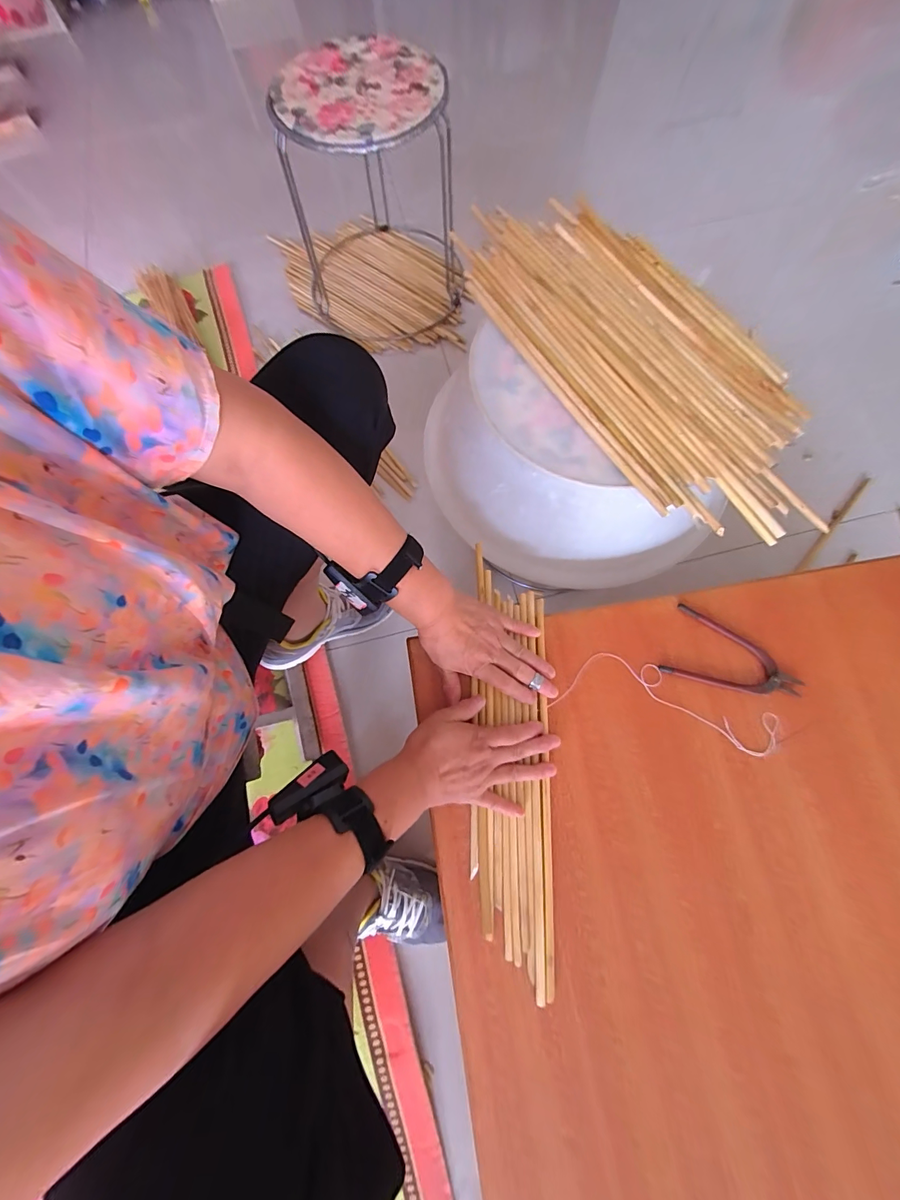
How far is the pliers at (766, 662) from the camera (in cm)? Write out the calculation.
Edge pixels: (678, 604), (796, 694)
True size across the view ≈ 17.0 cm
Size in the image = √((796 − 678)² + (694 − 604)²) = 148 px
Focal length ≈ 400 px
Distance from the camera = focal length × true size / size in the image = 400 × 17.0 / 148 = 45.9 cm
